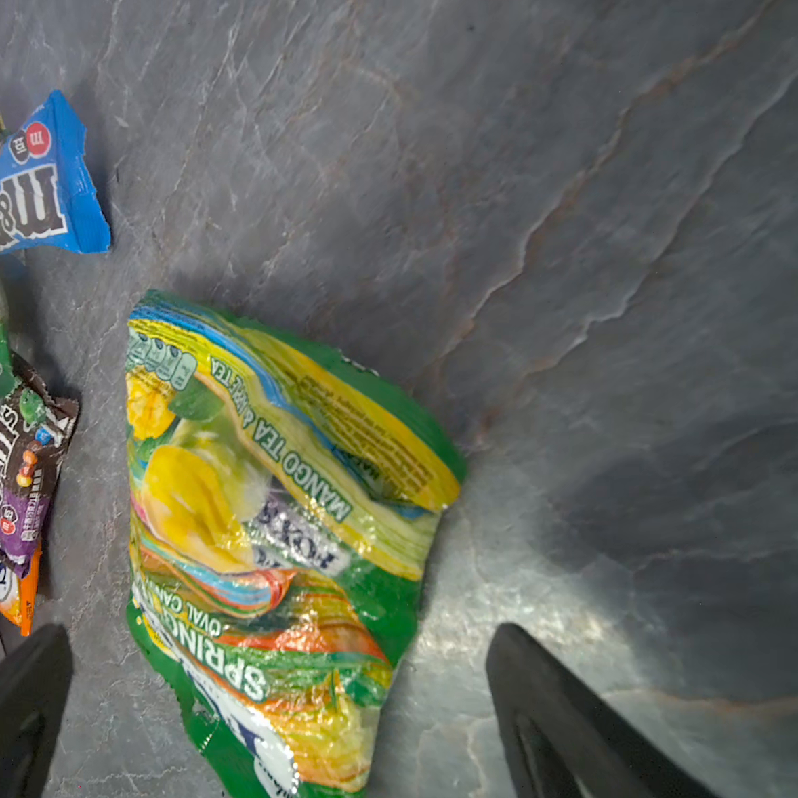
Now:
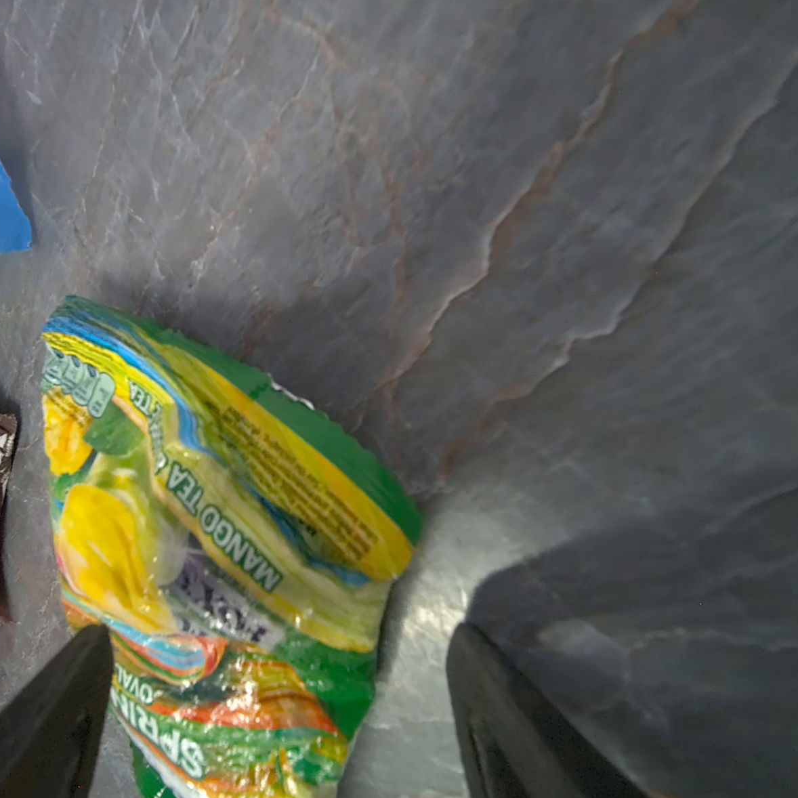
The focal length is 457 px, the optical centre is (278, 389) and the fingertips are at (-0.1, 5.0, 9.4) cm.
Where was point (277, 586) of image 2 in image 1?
[347, 517]
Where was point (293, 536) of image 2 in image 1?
[359, 479]
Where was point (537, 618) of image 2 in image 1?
[560, 551]
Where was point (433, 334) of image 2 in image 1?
[476, 319]
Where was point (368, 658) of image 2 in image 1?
[416, 587]
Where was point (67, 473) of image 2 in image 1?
[151, 437]
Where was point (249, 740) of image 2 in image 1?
[308, 663]
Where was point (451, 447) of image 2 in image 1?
[489, 411]
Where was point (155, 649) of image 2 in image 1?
[224, 589]
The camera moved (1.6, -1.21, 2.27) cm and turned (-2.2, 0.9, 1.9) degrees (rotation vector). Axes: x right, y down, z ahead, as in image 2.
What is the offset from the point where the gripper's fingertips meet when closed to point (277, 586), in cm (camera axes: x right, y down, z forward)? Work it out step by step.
Match in image 1: (347, 517)
Lens distortion: small
With the camera's turn undone = (347, 517) rotated by (2.2, -0.9, -1.9) degrees = (343, 496)
Shift in y = 496 - 586 = -90 px
Pixels from centre = 496 - 389 = 107 px
Depth = (focal length * move down - pixels from centre * move ahead) / shift = (457 * (-1.21) - 107 * 2.27) / (-90) = (-552.97 - 242.89) / (-90) = -795.86 / (-90) = 8.8 cm
Right of the camera: about 0.0 cm
Down from the camera: about 3.6 cm
From the fingertips = (right, down, depth) - fingertips = (0.0, 3.6, 8.8) - (-0.1, 5.0, 9.4) = (0.1, -1.4, -0.6) cm
Is that point where the fingertips would close? maybe
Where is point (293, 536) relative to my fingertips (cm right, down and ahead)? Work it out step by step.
Match in image 1: (359, 479)
Lens distortion: small
With the camera's turn undone = (359, 479) rotated by (2.2, -0.9, -1.9) degrees = (354, 458)
Shift in y = 458 - 536 = -78 px
Pixels from centre = 458 - 389 = 69 px
Depth = (focal length * move down - pixels from centre * move ahead) / shift = (457 * (-1.21) - 69 * 2.27) / (-78) = (-552.97 - 156.63) / (-78) = -709.6 / (-78) = 9.1 cm
Right of the camera: about 0.3 cm
Down from the camera: about 2.7 cm
From the fingertips = (right, down, depth) - fingertips = (0.3, 2.7, 9.1) - (-0.1, 5.0, 9.4) = (0.4, -2.3, -0.3) cm
Is that point where the fingertips would close? no
